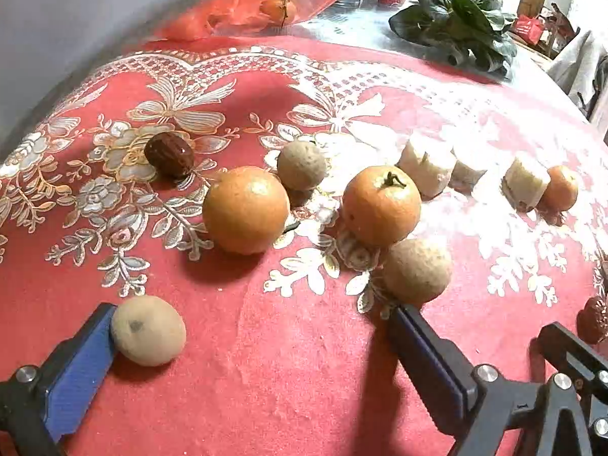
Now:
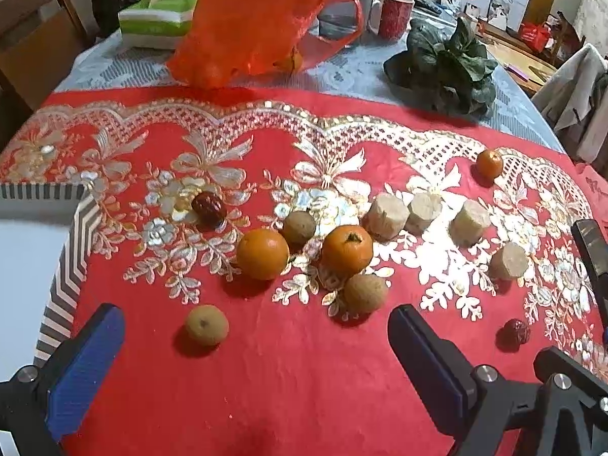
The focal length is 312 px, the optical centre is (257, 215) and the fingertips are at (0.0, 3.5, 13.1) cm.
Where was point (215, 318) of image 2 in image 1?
[157, 319]
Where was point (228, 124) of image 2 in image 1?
[204, 68]
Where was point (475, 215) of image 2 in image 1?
[533, 168]
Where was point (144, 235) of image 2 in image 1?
[80, 200]
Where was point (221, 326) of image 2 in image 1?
[165, 334]
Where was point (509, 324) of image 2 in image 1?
[589, 307]
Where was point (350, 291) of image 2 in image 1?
[396, 267]
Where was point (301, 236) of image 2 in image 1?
[307, 177]
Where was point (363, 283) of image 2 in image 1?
[417, 252]
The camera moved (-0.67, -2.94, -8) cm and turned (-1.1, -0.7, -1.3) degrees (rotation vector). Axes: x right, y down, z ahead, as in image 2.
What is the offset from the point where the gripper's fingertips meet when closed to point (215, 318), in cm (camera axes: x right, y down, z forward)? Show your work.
Match in image 1: (157, 319)
Lens distortion: small
Without the rotation = (157, 319) rotated by (1.1, 0.7, 1.3) degrees = (160, 310)
Shift in x = 160 − 215 = -55 px
Pixels from centre = 160 − 257 = -97 px
Depth = (focal length × move right − pixels from centre × move ahead) ÷ shift = (312 × (-0.67) − (-97) × (-8)) ÷ (-55) = (-209.04 − 776) ÷ (-55) = -985.04 ÷ (-55) = 17.9 cm
Right of the camera ≈ -2.5 cm
Down from the camera ≈ 6.2 cm
Offset = (right, down, depth) − fingertips = (-2.5, 6.2, 17.9) − (0.0, 3.5, 13.1) = (-2.5, 2.7, 4.8) cm
Is that point where the fingertips would close? no
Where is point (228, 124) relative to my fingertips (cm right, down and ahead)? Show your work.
Match in image 1: (204, 68)
Lens distortion: too large to triangulate
Depth by eye ≈ 30.3 cm
Right of the camera ≈ -2.9 cm
Down from the camera ≈ -9.2 cm
Offset = (right, down, depth) − fingertips = (-2.9, -9.2, 30.3) − (0.0, 3.5, 13.1) = (-2.9, -12.7, 17.2) cm
Is that point where the fingertips would close? no
